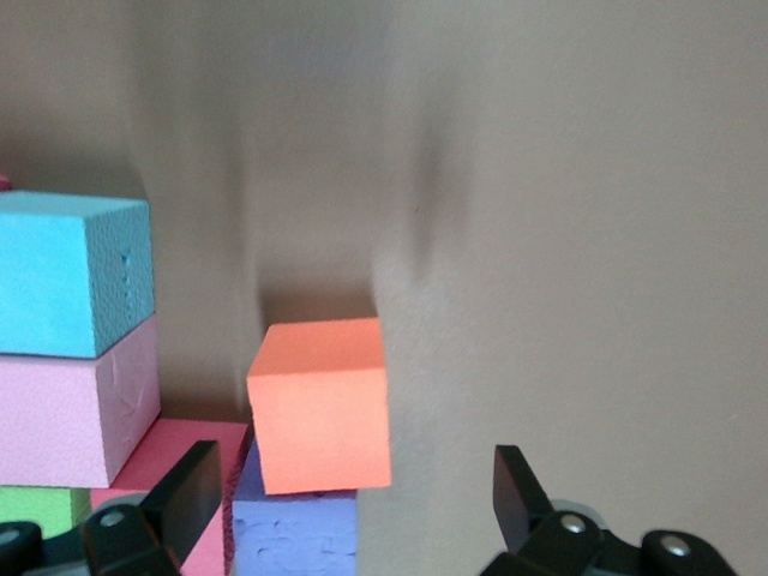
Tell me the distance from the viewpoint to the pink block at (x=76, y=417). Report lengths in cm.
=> Roughly 19.4cm from the viewpoint.
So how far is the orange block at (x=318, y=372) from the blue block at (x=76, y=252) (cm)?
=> My estimate is 10.4cm.
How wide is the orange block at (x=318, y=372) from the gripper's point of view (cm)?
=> It measures about 5.3cm.
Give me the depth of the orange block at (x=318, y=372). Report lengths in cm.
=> I'd say 17.9cm.
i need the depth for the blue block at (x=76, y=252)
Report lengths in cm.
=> About 17.7cm.
